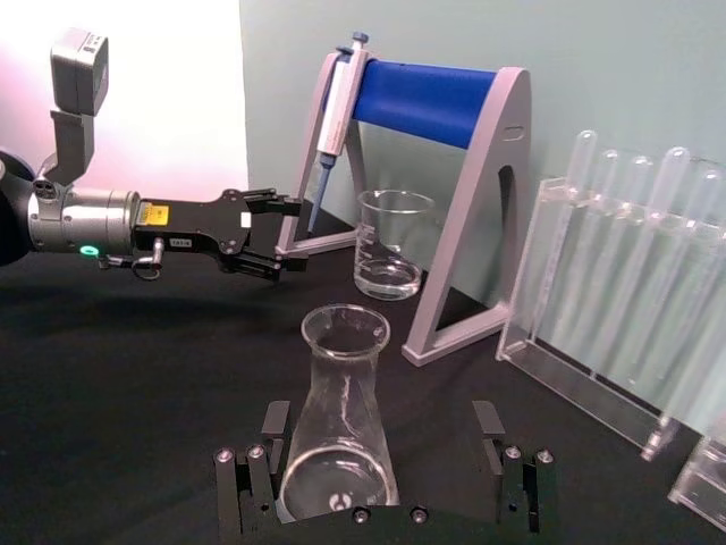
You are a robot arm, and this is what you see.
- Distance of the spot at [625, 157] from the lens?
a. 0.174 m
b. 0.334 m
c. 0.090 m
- b. 0.334 m
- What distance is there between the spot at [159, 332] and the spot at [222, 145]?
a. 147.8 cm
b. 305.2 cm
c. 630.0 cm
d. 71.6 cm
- d. 71.6 cm
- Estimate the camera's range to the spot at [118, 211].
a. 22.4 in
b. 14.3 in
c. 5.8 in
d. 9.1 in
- b. 14.3 in
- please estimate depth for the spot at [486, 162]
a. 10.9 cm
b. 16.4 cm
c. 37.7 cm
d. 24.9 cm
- c. 37.7 cm
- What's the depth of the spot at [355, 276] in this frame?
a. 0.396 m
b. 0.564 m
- b. 0.564 m
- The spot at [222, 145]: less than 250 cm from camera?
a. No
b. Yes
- b. Yes
